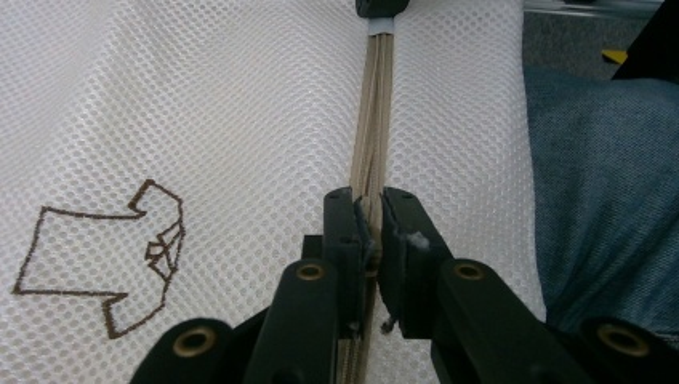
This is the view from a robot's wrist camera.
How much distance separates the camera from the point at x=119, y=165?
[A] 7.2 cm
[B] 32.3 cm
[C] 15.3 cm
C
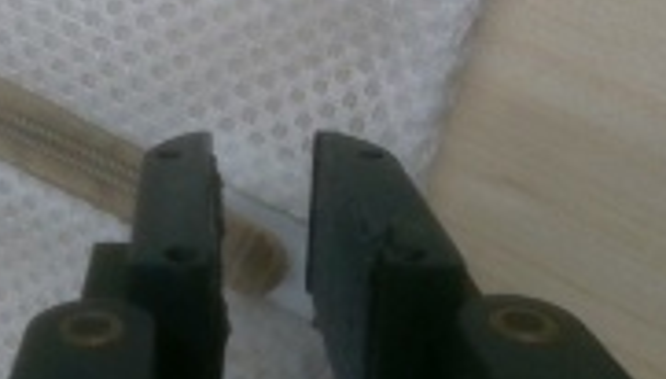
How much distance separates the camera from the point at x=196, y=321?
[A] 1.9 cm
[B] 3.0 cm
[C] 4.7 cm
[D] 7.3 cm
D
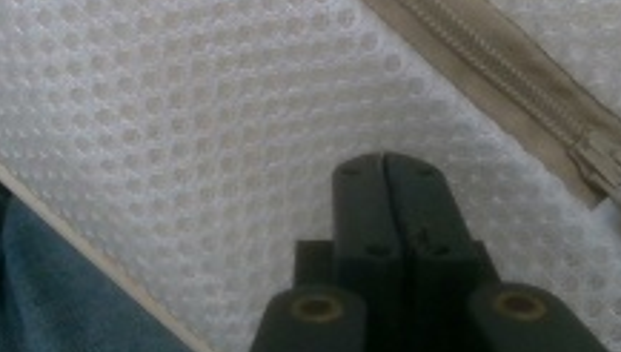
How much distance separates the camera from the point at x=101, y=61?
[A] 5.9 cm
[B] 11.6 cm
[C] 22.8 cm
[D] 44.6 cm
B
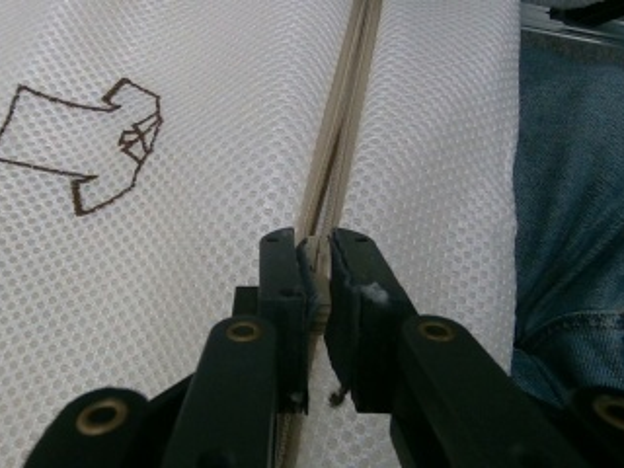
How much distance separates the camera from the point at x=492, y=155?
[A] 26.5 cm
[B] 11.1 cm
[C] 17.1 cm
C
